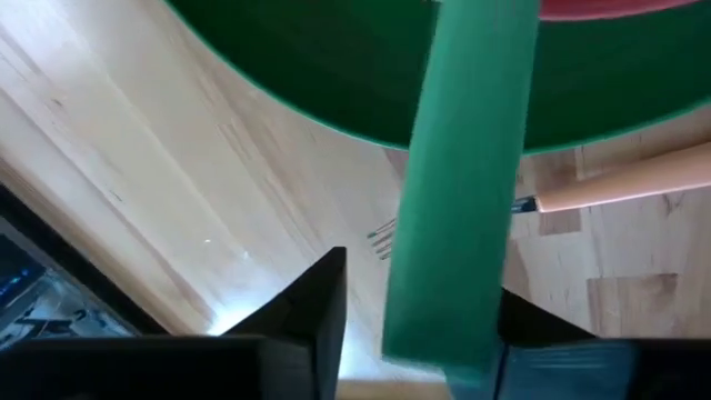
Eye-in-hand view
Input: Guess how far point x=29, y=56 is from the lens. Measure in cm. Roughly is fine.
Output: 21 cm
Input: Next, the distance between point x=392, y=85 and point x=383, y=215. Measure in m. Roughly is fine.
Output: 0.09 m
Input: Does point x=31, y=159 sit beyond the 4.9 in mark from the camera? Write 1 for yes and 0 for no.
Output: 1
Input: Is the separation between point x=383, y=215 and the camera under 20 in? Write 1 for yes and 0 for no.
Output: 1
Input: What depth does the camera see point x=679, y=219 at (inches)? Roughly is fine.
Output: 7 in
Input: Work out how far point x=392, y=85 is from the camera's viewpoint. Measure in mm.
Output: 145 mm
